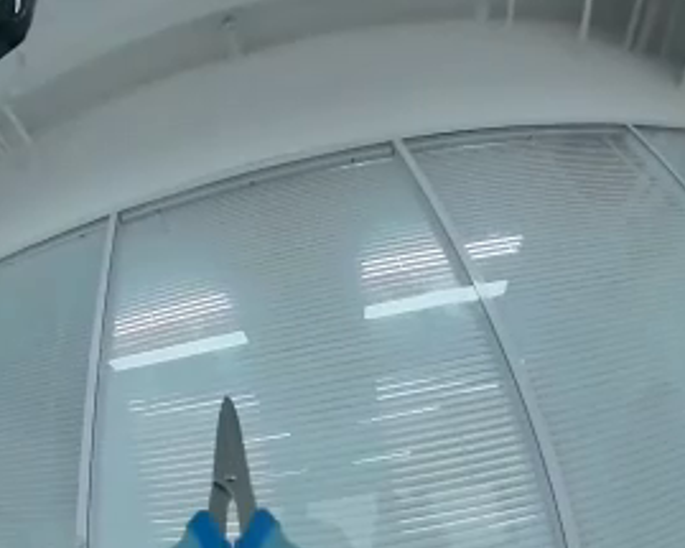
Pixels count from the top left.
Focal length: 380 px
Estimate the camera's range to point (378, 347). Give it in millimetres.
938 mm
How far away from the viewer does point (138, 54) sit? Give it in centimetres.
188.6 cm
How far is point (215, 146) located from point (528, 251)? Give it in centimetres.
114.6 cm
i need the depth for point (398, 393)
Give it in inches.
34.0 in
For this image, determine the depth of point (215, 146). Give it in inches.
58.7 in
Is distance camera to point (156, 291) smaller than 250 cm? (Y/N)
Y
